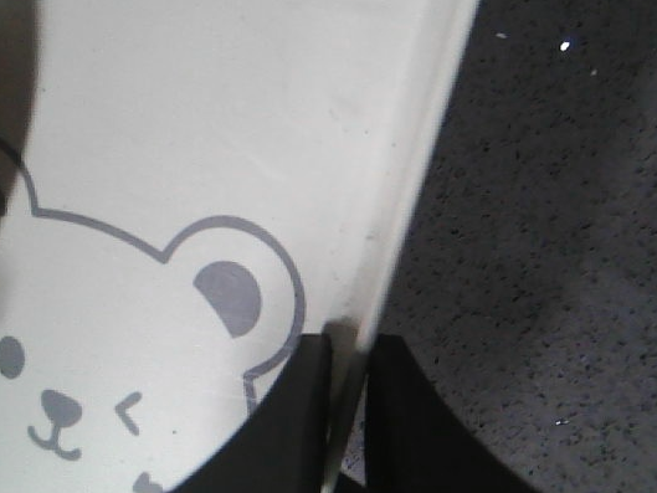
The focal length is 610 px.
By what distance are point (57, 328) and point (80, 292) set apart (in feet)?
0.04

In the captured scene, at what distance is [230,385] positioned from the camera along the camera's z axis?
0.15 metres

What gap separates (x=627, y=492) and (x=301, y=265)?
0.17 m

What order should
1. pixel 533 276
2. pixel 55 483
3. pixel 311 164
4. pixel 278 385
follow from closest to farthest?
1. pixel 278 385
2. pixel 311 164
3. pixel 55 483
4. pixel 533 276

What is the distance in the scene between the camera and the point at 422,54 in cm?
11.8

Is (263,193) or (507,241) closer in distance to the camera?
(263,193)

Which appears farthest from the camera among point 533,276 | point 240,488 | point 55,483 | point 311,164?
point 533,276

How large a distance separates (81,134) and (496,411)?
0.18 m

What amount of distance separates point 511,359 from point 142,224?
0.15m

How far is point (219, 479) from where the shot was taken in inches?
2.80

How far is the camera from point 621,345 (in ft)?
0.75

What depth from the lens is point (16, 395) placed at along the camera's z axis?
169mm

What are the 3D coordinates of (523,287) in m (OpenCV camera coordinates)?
(0.077, 0.016, 0.242)

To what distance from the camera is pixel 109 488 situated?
159mm

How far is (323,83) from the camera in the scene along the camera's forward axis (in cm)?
13.5

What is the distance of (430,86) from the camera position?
0.393 feet

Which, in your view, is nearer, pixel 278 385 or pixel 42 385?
pixel 278 385

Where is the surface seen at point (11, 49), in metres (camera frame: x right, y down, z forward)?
(-0.079, -0.049, 0.156)

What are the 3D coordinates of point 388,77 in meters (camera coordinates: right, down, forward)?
(0.012, -0.035, 0.124)

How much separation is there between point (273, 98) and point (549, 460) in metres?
0.18

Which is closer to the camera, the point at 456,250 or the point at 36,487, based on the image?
the point at 36,487

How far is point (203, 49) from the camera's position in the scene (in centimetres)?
14.2

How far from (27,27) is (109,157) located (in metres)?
0.04
